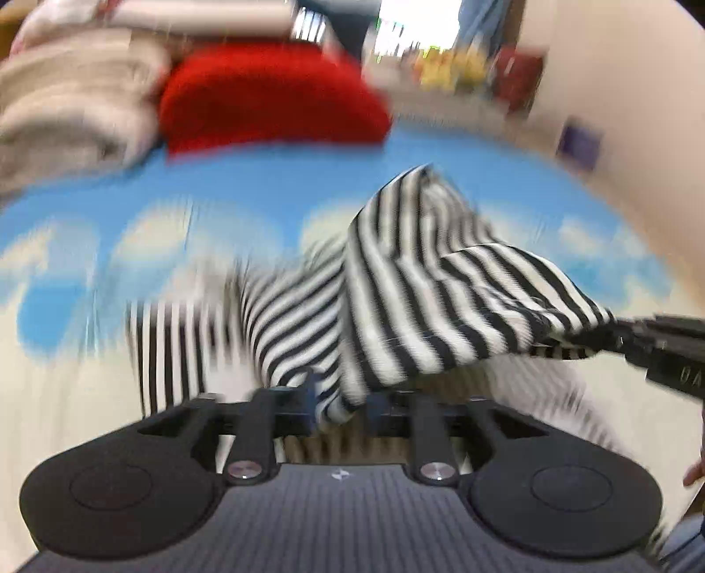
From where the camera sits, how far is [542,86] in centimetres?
116.0

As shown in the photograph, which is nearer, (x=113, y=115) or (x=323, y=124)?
(x=113, y=115)

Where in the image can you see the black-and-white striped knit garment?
(423,282)

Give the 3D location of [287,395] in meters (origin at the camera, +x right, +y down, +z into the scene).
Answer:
(-0.018, 0.032, 0.100)

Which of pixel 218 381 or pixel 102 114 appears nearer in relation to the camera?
pixel 218 381

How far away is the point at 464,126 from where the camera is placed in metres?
1.207

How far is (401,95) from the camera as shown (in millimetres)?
1161

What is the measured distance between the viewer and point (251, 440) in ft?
0.232

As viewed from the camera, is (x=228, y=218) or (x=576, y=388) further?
(x=228, y=218)

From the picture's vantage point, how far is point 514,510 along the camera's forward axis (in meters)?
0.043

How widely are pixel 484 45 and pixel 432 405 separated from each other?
6.946 feet

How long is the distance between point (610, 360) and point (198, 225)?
0.662 metres

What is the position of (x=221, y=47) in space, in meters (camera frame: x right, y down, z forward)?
(-0.301, -0.610, 0.598)

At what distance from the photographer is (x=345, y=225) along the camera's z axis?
51.5cm

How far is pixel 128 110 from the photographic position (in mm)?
546

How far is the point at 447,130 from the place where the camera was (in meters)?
1.091

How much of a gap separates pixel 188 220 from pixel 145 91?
1.415ft

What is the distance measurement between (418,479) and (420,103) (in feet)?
4.792
